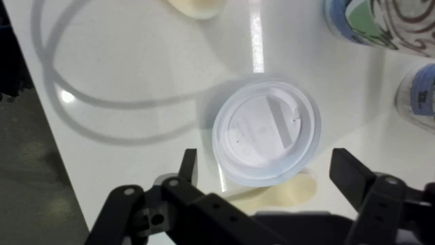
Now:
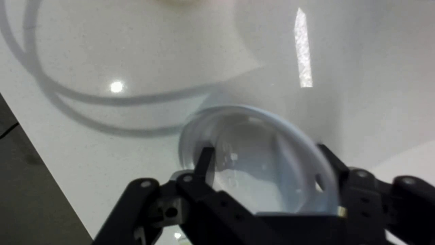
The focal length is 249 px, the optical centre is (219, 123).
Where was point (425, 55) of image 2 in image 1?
[348, 79]
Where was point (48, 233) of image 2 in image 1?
out of view
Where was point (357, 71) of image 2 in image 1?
[307, 85]
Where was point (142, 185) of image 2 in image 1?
on the gripper
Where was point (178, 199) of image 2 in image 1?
on the gripper
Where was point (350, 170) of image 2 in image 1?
on the gripper
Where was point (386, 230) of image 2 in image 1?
on the gripper
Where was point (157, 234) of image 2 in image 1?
on the gripper
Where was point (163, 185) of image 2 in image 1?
on the gripper
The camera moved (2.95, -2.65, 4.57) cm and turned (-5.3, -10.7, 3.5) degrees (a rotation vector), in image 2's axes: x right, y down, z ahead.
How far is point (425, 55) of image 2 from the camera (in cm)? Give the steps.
Same point in image 1: (348, 79)
Lens distortion: small
With the camera's turn undone = (348, 79) rotated by (5.3, 10.7, -3.5) degrees = (414, 37)
Parallax in y = 37 - 55 = -18 px
Pixels from centre = 37 - 123 = -86 px
Depth = (focal length · move down - pixels from centre · move ahead) / parallax = (249 · (-2.65) - (-86) · 4.57) / (-18) = (-659.85 - (-393.02)) / (-18) = -266.83 / (-18) = 14.8 cm
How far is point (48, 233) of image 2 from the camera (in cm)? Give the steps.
Same point in image 1: out of view, so can't triangulate
Estimated depth ≈ 133.8 cm
